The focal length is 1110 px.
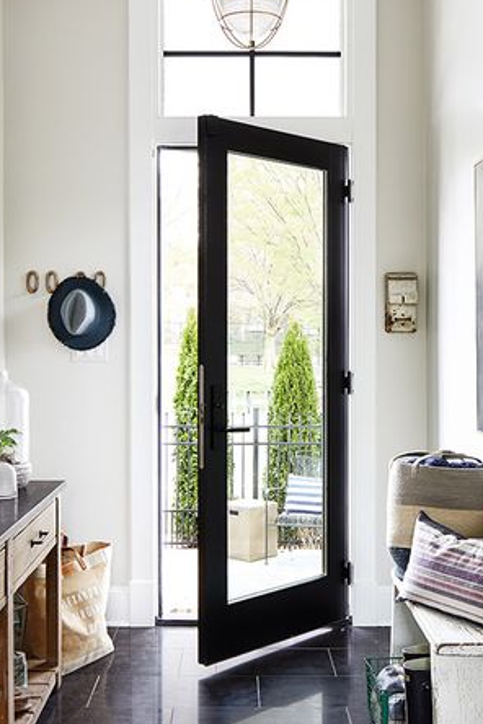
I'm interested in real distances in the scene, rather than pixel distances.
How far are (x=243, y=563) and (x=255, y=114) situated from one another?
6.41 feet

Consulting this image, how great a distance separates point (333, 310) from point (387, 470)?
0.79 meters

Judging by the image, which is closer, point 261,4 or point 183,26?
point 261,4

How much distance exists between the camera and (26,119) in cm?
490

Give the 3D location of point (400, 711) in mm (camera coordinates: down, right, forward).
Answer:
(1035, 475, 3417)

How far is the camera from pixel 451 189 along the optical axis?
4.30 metres

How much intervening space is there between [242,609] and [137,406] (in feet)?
3.30

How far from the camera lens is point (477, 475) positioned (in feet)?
12.0

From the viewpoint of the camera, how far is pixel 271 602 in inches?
181

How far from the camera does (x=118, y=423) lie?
4.97 meters

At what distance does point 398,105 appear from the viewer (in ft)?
16.1

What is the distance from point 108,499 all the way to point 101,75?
189cm

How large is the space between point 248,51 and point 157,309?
1.24 metres

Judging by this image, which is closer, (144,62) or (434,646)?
(434,646)

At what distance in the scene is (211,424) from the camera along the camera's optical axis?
434 centimetres

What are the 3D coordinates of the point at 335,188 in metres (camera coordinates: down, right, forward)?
(-0.76, 0.41, 4.79)

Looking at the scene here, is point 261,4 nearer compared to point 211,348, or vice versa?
point 261,4

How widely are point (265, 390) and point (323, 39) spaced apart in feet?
5.43

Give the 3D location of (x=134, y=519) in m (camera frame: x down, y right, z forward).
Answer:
(0.69, -0.47, 4.97)

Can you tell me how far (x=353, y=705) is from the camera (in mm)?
4000

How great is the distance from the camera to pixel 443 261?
4.51 meters
